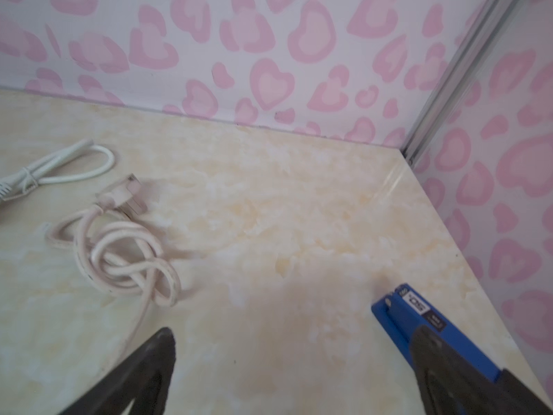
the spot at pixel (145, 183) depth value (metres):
0.280
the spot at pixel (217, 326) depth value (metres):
0.195
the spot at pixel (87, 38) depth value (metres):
0.345
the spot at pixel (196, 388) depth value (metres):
0.168
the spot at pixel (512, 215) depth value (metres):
0.284
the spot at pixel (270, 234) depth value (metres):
0.261
